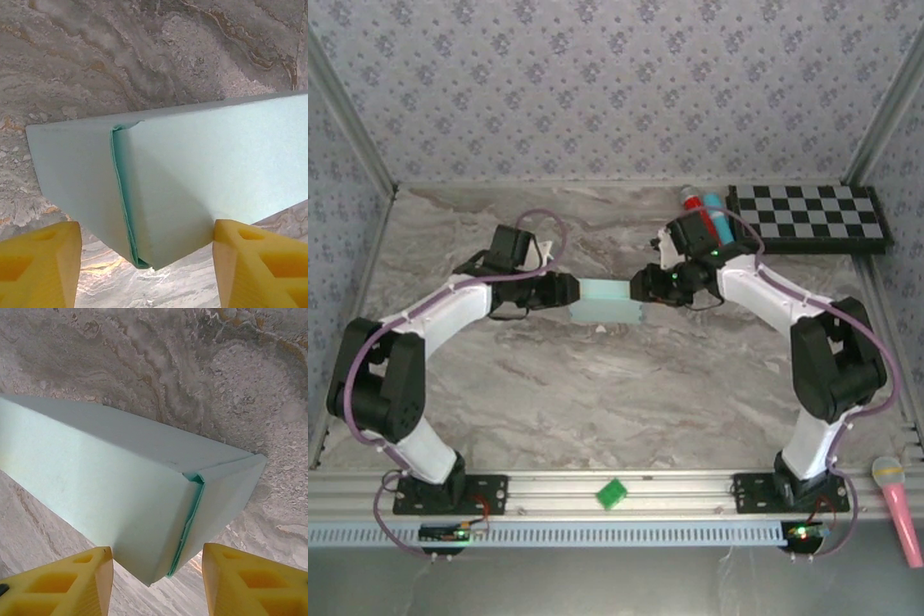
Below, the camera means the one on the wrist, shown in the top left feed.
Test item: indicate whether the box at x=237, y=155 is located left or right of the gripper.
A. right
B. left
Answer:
A
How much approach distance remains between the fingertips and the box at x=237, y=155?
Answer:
0.8 inches.
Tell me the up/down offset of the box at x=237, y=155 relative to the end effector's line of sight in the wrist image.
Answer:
Up 0.7 inches.
